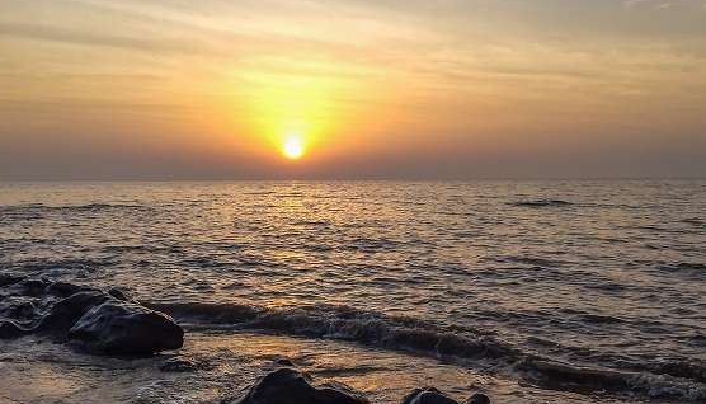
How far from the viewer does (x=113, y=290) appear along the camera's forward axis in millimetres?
16306

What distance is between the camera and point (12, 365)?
1140 cm

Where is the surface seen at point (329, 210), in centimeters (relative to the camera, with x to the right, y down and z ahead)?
(-244, 87, 7018)

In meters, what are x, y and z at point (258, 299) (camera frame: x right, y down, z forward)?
(-2.56, 2.63, 18.27)

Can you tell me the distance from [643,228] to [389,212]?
2738 cm

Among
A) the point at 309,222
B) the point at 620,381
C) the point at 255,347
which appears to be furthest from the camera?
the point at 309,222

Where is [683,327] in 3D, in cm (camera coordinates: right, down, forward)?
(726, 275, 1481)

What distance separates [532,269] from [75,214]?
45585 mm

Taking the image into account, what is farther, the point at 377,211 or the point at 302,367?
the point at 377,211

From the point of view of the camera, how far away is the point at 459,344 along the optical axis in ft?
43.0

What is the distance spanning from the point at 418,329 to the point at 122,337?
5.89 metres

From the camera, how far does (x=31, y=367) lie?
11.2 metres

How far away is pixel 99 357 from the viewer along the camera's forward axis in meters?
12.0

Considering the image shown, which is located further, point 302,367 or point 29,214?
point 29,214

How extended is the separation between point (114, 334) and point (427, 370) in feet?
18.6

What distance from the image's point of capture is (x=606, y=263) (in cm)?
2518

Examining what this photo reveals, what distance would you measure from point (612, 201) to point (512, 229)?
40174 mm

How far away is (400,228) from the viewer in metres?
44.1

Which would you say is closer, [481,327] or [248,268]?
[481,327]

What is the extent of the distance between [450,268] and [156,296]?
10.4 m

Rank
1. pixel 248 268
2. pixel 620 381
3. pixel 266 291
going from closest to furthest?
pixel 620 381 → pixel 266 291 → pixel 248 268

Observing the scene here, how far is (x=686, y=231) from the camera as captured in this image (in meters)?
37.0

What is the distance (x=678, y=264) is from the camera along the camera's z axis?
953 inches
